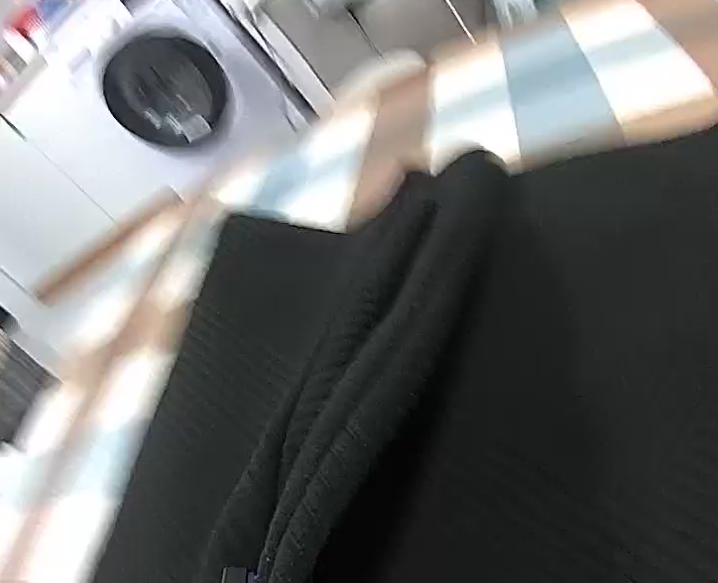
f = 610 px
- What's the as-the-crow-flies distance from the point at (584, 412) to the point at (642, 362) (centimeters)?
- Close to 2.5 cm.
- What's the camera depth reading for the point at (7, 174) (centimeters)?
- I'd say 238.8 cm.
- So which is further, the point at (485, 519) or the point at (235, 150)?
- I think the point at (235, 150).
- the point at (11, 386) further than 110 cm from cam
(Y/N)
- Y.
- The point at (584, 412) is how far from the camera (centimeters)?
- The camera is 17.0 cm from the point at (584, 412).
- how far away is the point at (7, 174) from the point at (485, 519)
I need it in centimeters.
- Roughly 280.7 cm in a straight line.
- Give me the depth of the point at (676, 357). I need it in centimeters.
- About 16.8 cm from the camera.
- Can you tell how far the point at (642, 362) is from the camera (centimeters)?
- I'd estimate 17.2 cm.
